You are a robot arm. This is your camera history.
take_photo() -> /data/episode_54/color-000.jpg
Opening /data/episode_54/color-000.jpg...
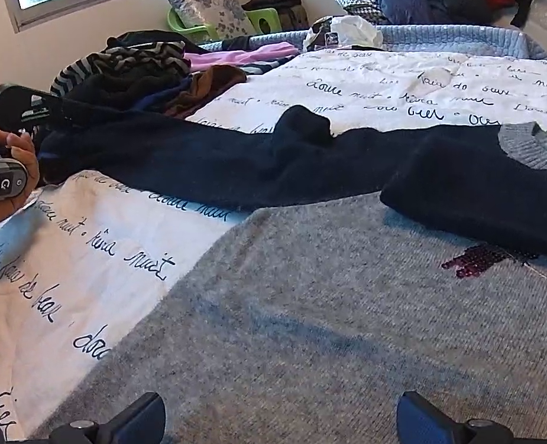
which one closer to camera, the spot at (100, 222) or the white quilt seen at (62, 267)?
The white quilt seen at (62, 267)
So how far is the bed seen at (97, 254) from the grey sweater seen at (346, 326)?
Approximately 0.198 m
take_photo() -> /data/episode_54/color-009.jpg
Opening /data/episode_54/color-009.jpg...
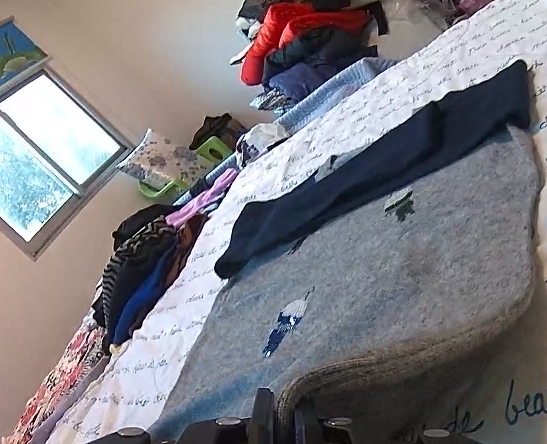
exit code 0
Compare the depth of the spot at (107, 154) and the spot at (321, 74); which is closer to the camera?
The spot at (321, 74)
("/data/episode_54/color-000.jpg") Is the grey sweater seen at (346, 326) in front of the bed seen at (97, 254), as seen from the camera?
Yes
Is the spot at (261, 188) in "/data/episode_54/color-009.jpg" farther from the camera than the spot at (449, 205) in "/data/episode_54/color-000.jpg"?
Yes
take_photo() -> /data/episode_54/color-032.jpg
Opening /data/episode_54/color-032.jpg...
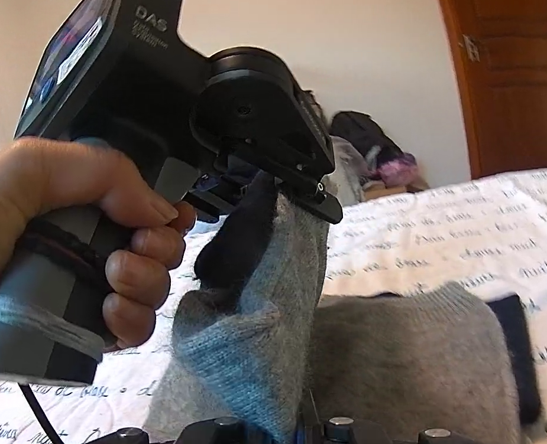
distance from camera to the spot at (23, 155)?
Approximately 0.136 m
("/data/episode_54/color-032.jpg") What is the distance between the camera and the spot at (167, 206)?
Approximately 0.178 m
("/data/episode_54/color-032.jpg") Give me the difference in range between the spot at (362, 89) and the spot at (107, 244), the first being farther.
Approximately 2.239 m
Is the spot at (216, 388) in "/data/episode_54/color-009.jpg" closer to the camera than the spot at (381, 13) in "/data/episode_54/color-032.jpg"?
Yes
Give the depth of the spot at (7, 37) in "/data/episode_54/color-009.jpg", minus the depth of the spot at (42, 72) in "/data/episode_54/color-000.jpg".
0.779 m
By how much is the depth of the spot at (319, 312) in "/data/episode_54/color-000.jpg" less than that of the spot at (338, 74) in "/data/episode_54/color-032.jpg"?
2.207 m
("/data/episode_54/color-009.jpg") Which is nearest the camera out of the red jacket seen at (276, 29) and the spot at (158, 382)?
The spot at (158, 382)
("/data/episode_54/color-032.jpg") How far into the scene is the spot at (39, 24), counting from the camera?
Approximately 2.644 m
